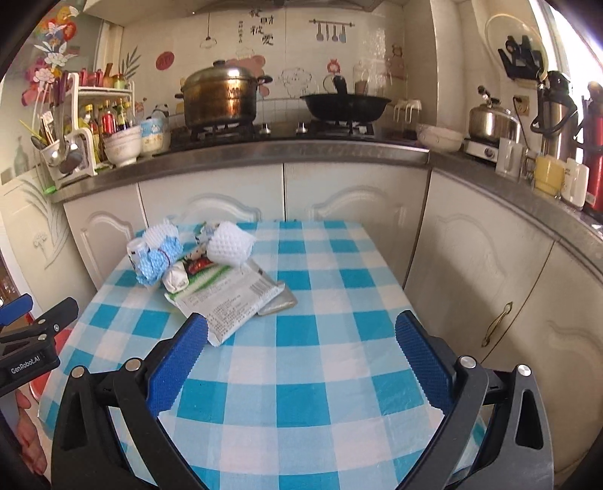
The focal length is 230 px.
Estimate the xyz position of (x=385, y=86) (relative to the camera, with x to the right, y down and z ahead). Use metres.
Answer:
(0.404, -0.802, 0.882)

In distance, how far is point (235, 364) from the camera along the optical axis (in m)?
0.251

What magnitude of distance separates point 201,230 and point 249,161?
0.209 m

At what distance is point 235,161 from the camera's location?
1.707 feet

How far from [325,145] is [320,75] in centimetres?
64.4

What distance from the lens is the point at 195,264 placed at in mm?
379

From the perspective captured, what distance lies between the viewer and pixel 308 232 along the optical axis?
56.1 centimetres

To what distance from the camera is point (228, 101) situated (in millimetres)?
583

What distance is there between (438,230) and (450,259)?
9.2cm

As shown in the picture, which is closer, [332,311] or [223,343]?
[223,343]

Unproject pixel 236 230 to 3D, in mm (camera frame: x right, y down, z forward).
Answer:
(-109, -31, 371)

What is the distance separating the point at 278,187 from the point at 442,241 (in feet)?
1.509

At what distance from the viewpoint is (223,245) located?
0.359 meters

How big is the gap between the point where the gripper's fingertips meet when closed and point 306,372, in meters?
0.161

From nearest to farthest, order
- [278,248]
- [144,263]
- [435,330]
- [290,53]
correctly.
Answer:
[144,263]
[278,248]
[435,330]
[290,53]

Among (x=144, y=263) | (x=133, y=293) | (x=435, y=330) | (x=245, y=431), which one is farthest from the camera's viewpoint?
(x=435, y=330)

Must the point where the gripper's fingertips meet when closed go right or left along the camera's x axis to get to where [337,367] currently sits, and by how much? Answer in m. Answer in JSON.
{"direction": "right", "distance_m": 0.041}

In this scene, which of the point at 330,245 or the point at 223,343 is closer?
the point at 223,343

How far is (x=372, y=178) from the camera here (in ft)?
1.930

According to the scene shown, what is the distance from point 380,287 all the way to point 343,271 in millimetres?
76

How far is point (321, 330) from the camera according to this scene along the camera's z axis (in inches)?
12.08

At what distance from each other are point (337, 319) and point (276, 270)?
0.508 ft

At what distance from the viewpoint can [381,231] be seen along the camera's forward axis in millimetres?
673

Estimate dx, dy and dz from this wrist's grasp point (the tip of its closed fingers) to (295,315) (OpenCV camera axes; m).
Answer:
(-0.013, 0.060, 0.201)

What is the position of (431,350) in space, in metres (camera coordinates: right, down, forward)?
(0.049, 0.038, 0.073)

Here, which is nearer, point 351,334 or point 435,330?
point 351,334

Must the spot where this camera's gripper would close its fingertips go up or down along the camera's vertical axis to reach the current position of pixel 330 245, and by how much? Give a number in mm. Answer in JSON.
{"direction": "up", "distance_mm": 44}
